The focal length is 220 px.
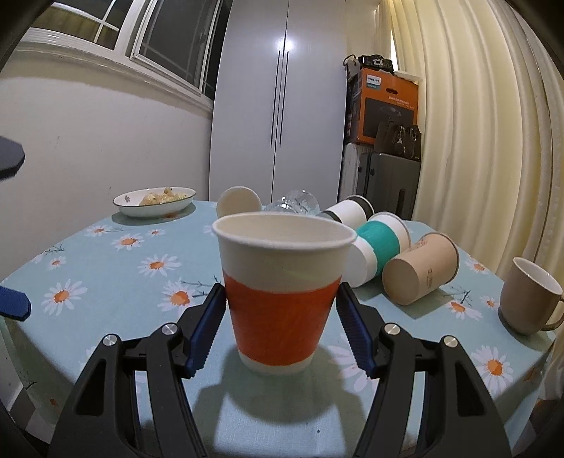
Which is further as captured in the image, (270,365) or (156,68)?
(156,68)

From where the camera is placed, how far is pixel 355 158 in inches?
52.39

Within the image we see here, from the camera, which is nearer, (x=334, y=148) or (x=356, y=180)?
(x=356, y=180)

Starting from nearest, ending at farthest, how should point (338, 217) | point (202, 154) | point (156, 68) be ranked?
point (338, 217) < point (156, 68) < point (202, 154)

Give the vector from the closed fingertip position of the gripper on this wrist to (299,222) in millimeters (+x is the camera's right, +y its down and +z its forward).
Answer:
(12, -44, 11)

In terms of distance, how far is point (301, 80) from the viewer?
4.305ft

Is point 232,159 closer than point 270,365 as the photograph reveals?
No

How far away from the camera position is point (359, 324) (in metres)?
0.083

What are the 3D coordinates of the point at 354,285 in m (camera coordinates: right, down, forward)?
(0.080, 0.054, 0.217)

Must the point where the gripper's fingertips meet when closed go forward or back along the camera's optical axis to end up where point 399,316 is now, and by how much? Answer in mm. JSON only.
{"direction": "forward", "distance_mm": 47}

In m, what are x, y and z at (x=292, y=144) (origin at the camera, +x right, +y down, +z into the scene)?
(0.093, -0.659, 1.493)

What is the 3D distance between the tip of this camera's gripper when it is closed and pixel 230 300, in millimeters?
35

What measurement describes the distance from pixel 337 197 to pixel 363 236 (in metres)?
1.482

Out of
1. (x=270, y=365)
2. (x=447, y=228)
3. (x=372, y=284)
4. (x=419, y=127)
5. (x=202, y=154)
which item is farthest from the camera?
(x=202, y=154)

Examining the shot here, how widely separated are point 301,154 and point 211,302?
1.560 metres

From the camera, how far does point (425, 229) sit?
1.546 ft

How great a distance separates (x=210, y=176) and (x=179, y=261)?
1489 millimetres

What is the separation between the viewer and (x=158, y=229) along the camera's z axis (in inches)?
13.45

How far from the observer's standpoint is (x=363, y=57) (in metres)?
0.999

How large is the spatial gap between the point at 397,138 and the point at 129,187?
137.9 centimetres

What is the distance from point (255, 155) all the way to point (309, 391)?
159.0 cm

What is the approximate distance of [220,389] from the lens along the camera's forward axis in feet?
0.342

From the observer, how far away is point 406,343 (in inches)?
2.50

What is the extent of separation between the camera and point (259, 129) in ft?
4.800

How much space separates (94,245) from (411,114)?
1657mm

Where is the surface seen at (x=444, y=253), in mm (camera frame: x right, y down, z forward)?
(182, 21, 188)

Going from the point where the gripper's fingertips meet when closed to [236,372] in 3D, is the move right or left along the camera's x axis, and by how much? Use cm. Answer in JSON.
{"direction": "left", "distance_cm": 2.9}
